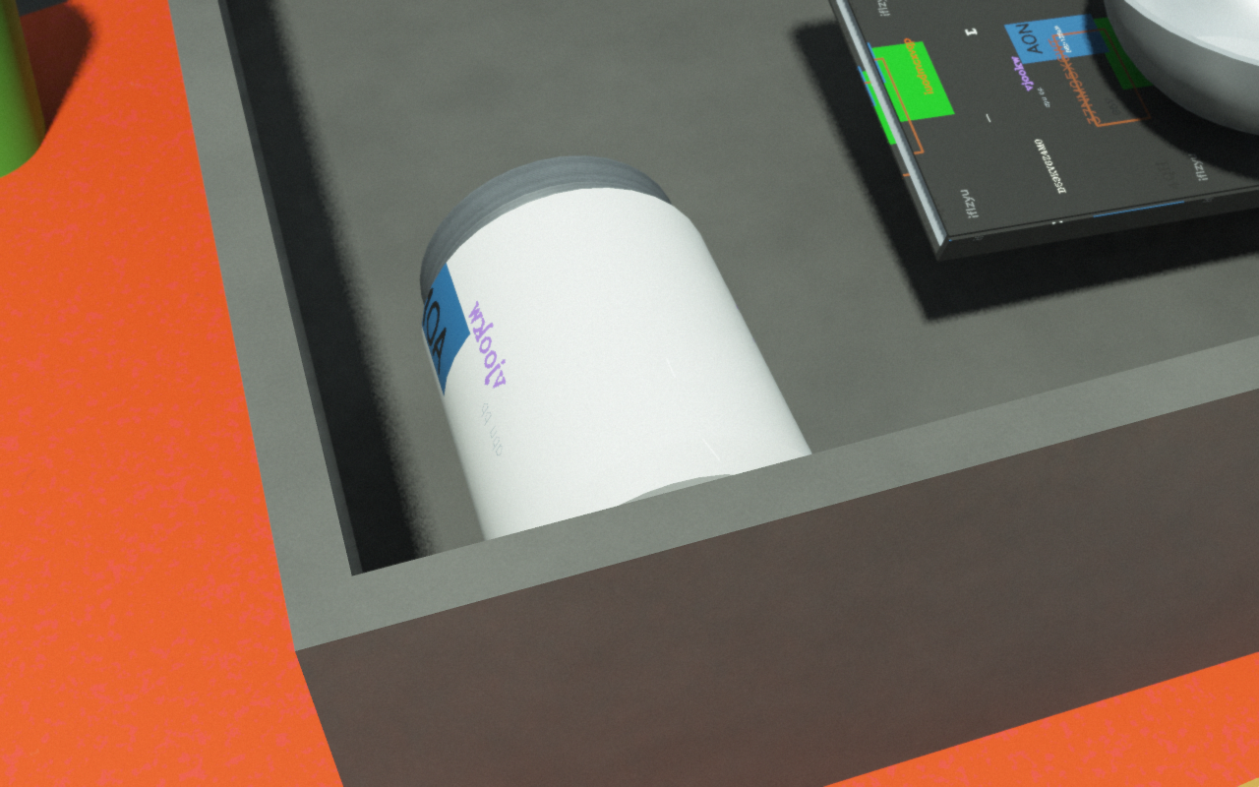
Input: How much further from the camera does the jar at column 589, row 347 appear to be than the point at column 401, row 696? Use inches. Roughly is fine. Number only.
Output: 3
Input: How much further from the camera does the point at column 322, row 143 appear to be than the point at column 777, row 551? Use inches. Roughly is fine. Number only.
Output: 10
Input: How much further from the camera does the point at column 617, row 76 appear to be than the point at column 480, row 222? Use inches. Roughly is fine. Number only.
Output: 6
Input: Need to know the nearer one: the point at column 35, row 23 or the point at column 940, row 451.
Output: point at column 940, row 451
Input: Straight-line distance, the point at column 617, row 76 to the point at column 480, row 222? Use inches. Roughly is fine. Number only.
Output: 7
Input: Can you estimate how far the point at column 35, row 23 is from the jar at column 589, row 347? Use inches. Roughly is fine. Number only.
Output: 14
